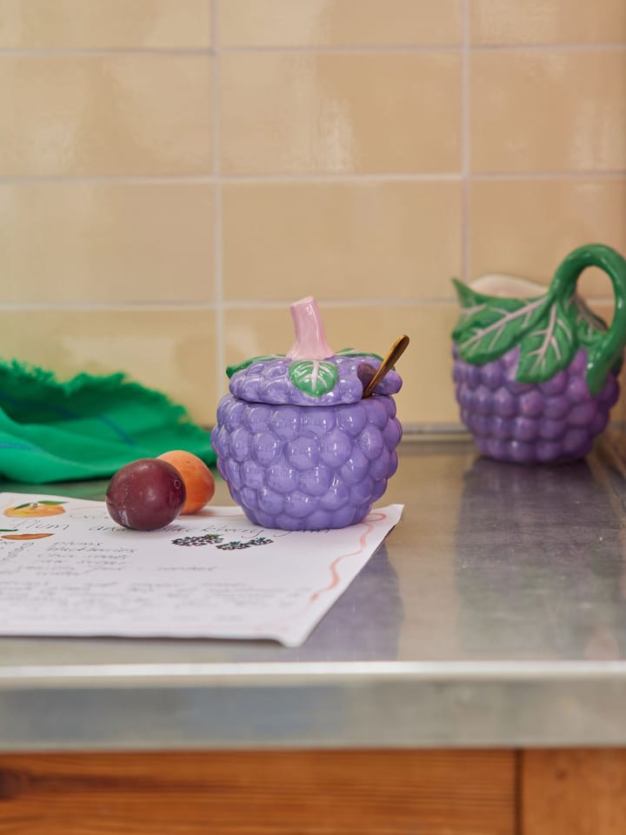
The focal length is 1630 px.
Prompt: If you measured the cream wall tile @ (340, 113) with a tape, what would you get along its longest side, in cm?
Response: 19.2cm or so.

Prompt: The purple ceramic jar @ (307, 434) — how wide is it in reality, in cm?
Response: Roughly 10.7cm.

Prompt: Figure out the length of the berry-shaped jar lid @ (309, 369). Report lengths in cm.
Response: I'd say 10.5cm.

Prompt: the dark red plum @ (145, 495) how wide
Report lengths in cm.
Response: Somewhere near 4.9cm.

